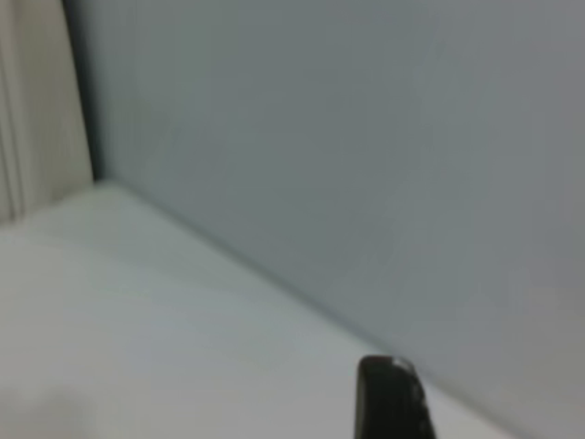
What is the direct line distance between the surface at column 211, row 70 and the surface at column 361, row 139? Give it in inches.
7.6
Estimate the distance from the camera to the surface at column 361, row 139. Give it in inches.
28.1
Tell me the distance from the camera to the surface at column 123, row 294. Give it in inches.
34.5
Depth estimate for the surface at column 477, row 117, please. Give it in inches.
24.4
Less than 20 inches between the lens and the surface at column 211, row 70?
no
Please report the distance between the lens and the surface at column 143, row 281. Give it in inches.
35.3
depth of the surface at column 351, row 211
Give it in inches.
30.2
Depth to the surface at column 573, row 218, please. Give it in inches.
23.7
